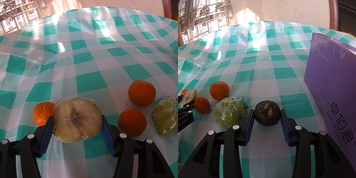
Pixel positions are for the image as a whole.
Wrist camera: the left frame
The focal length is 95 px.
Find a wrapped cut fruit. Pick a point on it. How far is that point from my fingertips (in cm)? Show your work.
Where the fingertips would meet: pixel (77, 118), depth ≈ 13.1 cm
Wrapped cut fruit: pixel (77, 121), depth ≈ 10.6 cm
Forward = object depth − fingertip depth = 10.6 − 13.1 = -2.5 cm
Right of the fingertips ≈ 0.1 cm
Down from the fingertips ≈ -0.3 cm
Distance = √(forward² + right² + down²) = √((-2.5)² + 0.1² + (-0.3)²) = 2.5 cm
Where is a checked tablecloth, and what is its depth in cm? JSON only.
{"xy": [93, 79], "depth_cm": 19.6}
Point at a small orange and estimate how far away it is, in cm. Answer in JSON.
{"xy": [42, 112], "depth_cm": 12.5}
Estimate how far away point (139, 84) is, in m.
0.110
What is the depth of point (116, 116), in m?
0.129
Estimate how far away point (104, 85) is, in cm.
17.7
